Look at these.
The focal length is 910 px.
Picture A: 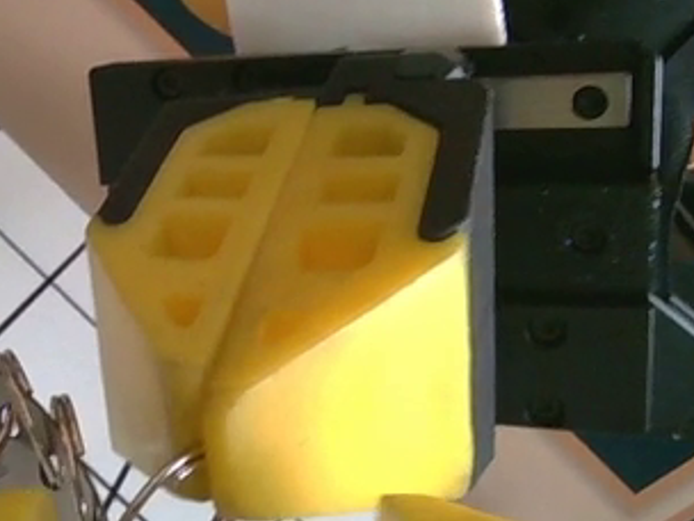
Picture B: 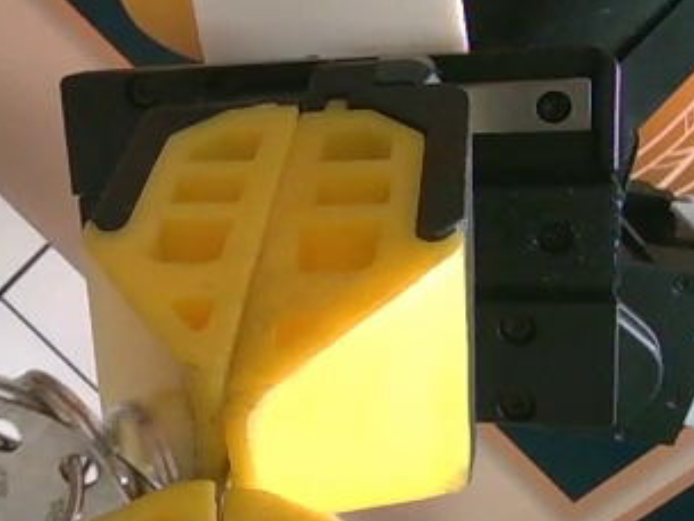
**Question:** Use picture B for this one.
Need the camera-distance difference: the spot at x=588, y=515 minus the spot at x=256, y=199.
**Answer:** 65.0 cm

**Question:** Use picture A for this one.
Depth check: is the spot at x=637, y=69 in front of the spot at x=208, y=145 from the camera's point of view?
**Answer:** No

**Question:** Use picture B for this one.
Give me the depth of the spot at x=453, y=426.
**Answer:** 11.7 cm

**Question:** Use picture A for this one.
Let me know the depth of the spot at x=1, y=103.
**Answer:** 67.4 cm

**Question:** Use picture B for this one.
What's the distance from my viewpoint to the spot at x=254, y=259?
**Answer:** 11.4 cm

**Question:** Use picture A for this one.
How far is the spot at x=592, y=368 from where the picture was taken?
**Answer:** 16.5 cm

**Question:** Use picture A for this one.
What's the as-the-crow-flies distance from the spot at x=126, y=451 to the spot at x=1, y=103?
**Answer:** 62.6 cm

